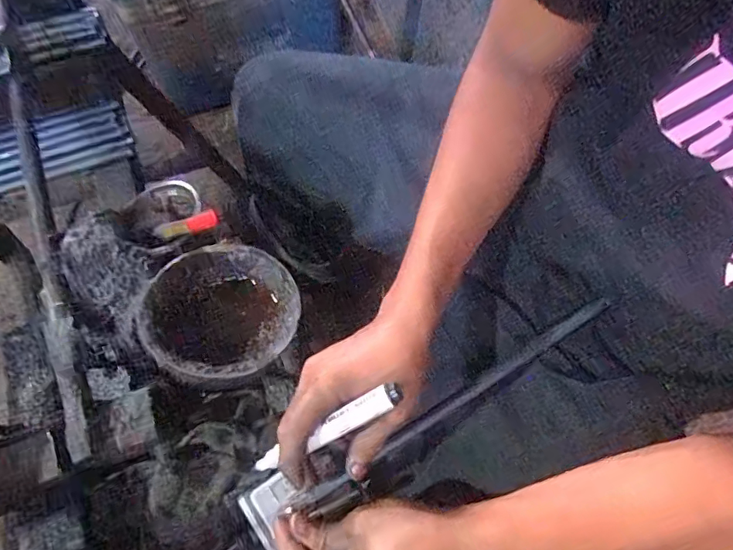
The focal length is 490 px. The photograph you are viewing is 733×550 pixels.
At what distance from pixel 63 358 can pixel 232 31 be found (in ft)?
3.055

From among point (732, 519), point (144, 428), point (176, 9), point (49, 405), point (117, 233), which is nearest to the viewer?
point (732, 519)

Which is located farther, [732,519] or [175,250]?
[175,250]

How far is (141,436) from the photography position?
0.357 meters

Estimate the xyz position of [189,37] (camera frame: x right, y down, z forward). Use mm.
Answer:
(-389, -523, 1069)

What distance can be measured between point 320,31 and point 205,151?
479 millimetres

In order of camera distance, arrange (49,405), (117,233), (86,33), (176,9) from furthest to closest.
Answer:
(176,9) → (86,33) → (49,405) → (117,233)

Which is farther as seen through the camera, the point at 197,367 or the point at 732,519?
the point at 197,367

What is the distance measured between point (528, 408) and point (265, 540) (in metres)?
0.233

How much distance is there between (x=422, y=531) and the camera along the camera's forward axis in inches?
12.67

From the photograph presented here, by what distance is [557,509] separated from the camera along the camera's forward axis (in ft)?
1.066

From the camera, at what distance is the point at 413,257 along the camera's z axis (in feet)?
1.293

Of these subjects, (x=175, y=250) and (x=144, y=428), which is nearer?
(x=144, y=428)

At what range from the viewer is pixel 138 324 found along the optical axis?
0.383m

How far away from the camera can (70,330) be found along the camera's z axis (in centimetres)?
36.6

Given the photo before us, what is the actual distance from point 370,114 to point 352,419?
57.7 cm

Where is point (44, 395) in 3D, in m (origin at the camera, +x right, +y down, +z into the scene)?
(-0.307, 0.115, 0.463)

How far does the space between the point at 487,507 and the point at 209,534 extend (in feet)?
0.720

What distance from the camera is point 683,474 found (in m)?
0.316

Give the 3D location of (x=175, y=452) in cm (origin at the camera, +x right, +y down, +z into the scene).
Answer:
(-14.9, 13.8, 37.8)

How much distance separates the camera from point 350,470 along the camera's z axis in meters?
0.363

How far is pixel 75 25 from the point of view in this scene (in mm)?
535

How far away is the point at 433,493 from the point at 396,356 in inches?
5.07
